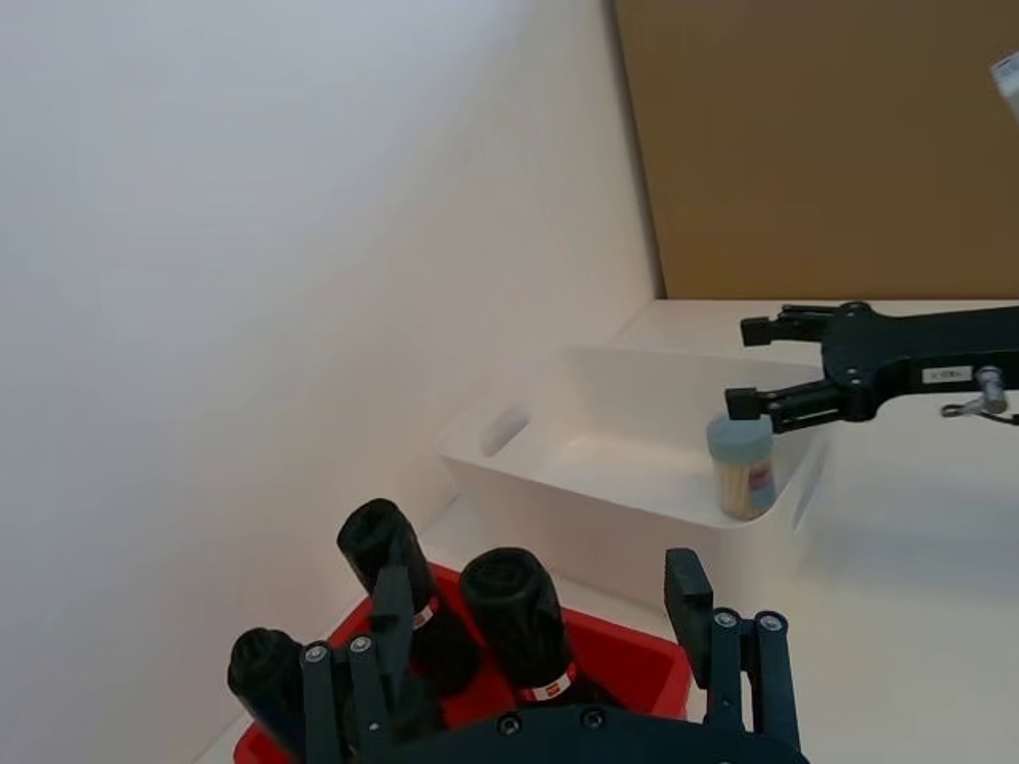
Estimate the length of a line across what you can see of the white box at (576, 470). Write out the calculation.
True span ≈ 27.7 cm
Edge pixels: (444, 457), (812, 494)
Span in the image = √((812 - 444)² + (494 - 457)²) = 370 px
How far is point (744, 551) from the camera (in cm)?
38.0
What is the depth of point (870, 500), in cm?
53.1
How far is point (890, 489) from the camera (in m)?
0.536
